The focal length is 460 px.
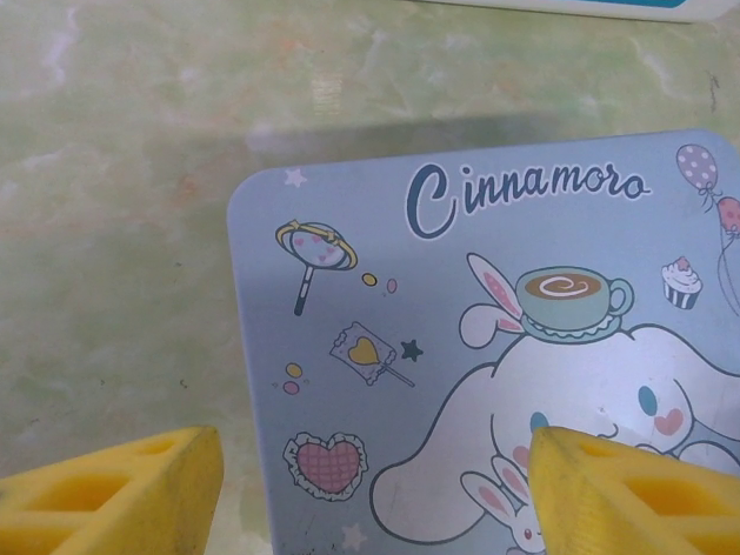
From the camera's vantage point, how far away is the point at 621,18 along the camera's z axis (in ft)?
0.88

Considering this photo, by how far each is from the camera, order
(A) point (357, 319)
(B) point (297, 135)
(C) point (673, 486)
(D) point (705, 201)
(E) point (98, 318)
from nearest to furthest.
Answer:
(C) point (673, 486)
(A) point (357, 319)
(D) point (705, 201)
(E) point (98, 318)
(B) point (297, 135)

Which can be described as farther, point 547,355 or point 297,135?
point 297,135

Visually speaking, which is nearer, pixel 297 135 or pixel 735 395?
pixel 735 395

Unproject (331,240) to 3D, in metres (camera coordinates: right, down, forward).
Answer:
(-0.011, -0.010, 0.126)

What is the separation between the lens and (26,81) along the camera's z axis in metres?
0.20

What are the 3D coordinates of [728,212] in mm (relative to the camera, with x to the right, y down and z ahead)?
(120, -22, 153)

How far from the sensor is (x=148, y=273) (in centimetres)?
18.7

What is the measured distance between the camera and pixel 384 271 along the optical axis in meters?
0.13

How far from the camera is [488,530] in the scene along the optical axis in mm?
113

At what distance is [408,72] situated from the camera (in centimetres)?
23.6

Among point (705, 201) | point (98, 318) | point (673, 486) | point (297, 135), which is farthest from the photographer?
point (297, 135)

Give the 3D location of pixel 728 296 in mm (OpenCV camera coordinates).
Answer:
(114, 6, 145)

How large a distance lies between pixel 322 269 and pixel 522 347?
59mm

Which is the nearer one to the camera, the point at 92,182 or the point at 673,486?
the point at 673,486

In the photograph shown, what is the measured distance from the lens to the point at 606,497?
65mm

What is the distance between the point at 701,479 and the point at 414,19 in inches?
9.69

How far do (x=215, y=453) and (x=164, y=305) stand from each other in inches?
4.30

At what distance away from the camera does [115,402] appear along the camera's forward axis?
0.17 meters

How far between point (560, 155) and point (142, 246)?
0.532 feet

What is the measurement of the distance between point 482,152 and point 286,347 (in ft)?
0.27

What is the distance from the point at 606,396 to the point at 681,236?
61mm

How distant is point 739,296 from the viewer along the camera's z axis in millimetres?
146
